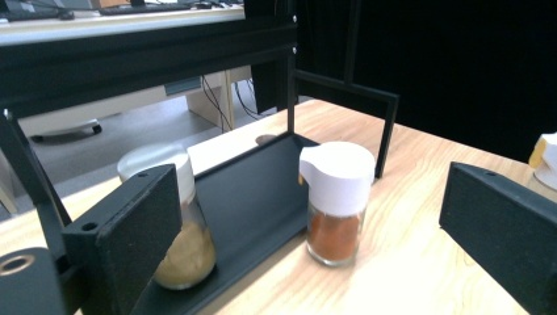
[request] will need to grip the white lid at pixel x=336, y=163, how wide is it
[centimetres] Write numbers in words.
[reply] Six centimetres
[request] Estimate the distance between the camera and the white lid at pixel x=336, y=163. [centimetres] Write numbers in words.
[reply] Twenty-six centimetres
